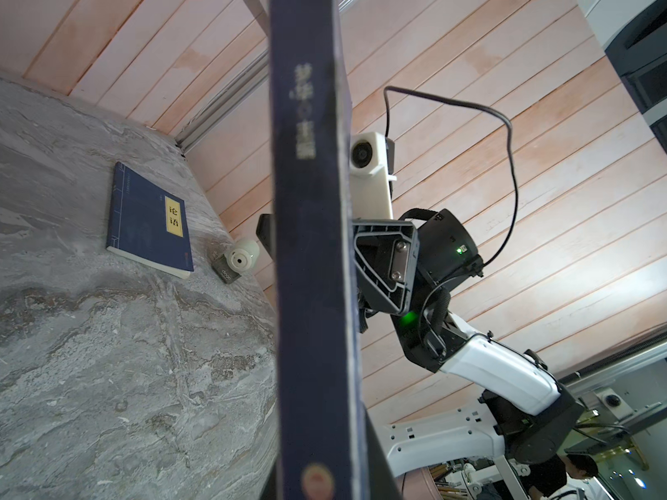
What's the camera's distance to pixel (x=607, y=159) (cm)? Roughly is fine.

64 centimetres.

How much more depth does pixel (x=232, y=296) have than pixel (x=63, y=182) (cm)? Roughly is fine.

20 centimetres.

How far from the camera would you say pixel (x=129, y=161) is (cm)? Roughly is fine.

52 centimetres.

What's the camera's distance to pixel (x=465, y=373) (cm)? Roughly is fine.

35 centimetres.

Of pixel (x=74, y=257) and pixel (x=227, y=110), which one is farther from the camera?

Pixel (x=227, y=110).

